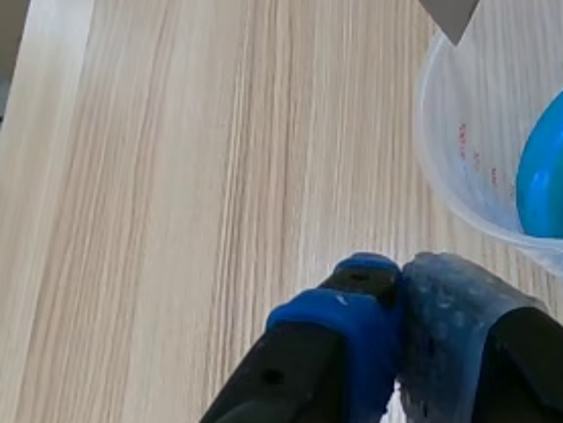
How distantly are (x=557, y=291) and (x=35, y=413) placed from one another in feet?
0.864

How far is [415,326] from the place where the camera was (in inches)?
4.76

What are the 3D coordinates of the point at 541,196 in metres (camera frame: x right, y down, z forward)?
(0.080, -0.005, 0.244)

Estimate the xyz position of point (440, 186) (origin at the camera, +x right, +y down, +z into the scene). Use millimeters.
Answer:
(39, -6, 197)

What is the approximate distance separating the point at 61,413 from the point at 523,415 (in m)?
0.329

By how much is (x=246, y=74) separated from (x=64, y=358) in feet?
0.549

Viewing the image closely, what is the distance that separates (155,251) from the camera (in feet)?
1.279

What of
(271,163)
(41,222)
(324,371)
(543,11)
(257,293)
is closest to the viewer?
(324,371)

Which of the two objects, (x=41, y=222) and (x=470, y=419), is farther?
(x=41, y=222)

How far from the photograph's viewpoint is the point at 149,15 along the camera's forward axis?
483mm

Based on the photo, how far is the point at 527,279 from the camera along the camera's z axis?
265 mm

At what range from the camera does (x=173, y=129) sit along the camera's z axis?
0.422 metres

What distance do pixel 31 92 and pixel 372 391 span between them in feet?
1.525

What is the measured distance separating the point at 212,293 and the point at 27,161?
20.3 centimetres

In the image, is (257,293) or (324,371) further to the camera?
(257,293)

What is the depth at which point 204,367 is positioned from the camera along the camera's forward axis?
338mm

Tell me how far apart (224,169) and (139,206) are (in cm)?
5.6

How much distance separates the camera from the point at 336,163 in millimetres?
341

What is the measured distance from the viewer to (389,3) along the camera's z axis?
364 millimetres

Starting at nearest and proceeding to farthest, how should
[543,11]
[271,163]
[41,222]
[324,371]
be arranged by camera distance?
1. [324,371]
2. [543,11]
3. [271,163]
4. [41,222]

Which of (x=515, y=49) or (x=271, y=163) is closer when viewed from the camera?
(x=515, y=49)

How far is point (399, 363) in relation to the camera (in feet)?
0.407

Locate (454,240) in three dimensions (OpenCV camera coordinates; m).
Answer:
(0.063, 0.011, 0.288)
